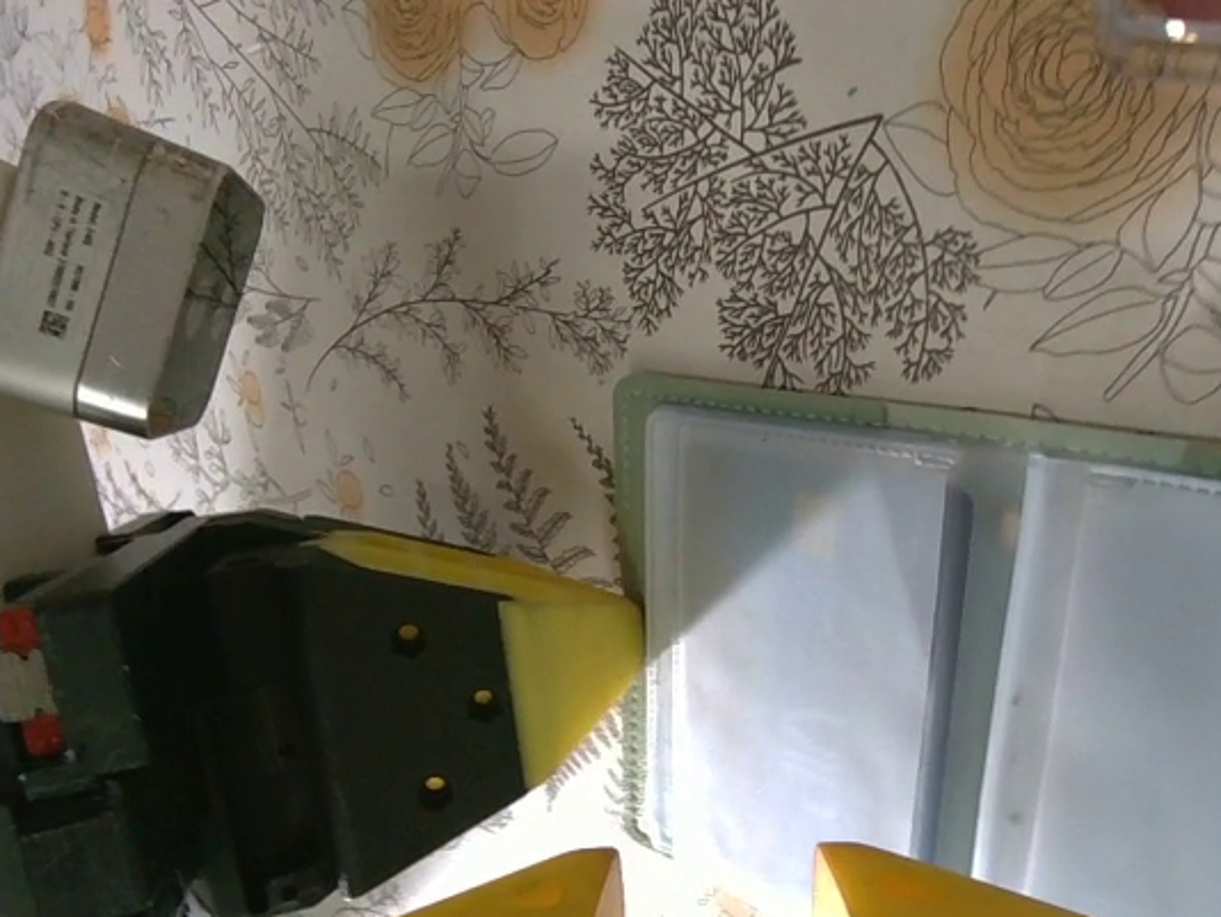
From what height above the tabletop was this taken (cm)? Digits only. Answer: 13.1
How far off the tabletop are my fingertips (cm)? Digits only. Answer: 6.9
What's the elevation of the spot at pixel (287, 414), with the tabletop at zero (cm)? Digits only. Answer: 0.0
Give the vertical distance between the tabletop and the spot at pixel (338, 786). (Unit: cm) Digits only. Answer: 6.8
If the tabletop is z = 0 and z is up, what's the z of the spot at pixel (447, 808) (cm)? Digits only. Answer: 5.4
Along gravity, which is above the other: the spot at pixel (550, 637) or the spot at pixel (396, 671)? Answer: spot at pixel (396, 671)
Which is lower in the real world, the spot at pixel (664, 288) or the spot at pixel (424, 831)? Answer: spot at pixel (664, 288)
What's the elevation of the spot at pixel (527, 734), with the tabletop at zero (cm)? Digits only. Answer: 4.1
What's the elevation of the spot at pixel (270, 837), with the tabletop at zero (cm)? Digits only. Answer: 7.6
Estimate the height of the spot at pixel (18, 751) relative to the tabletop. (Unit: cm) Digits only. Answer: 10.7
